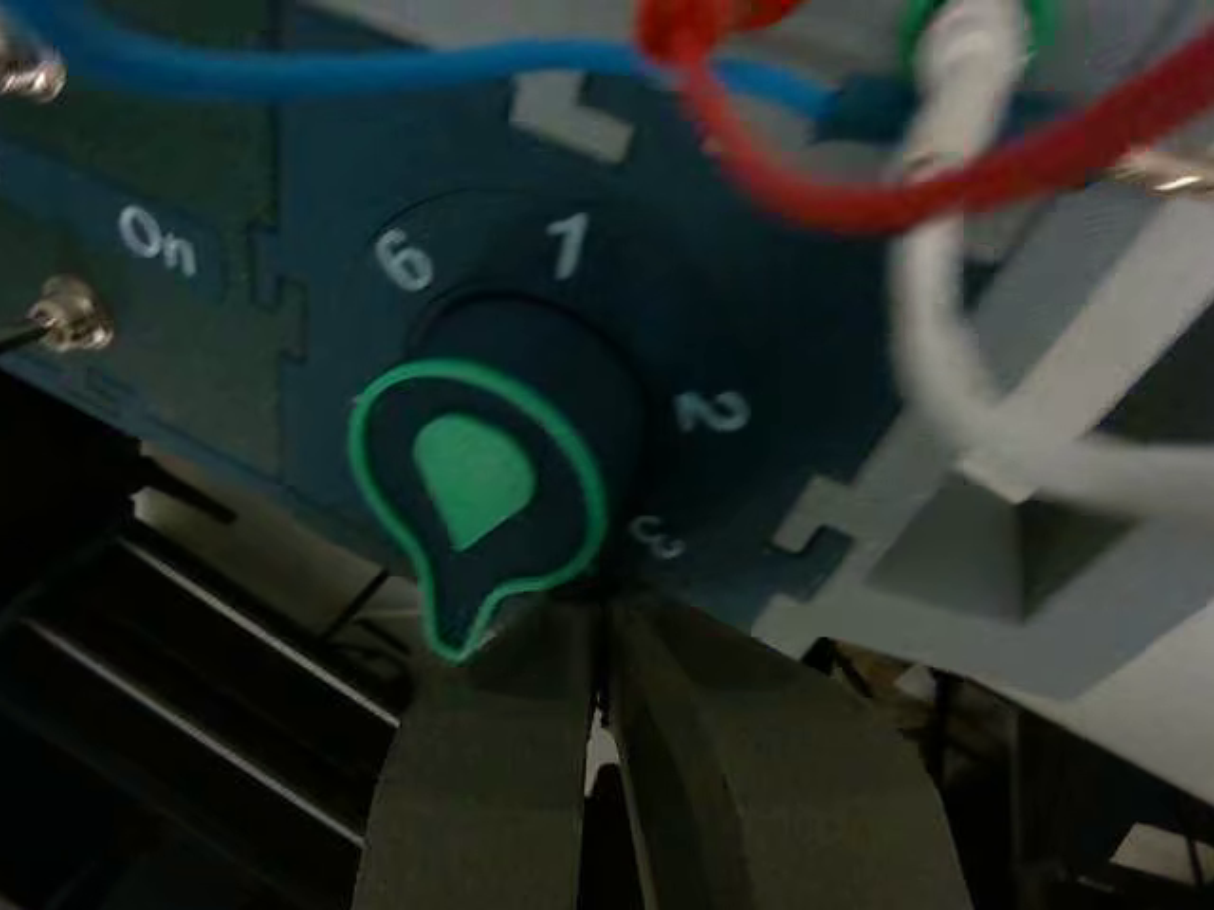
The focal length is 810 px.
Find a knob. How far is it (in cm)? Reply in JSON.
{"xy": [496, 435], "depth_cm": 11.0}
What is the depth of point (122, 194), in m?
0.14
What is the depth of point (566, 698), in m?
0.09
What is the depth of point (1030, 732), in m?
1.05
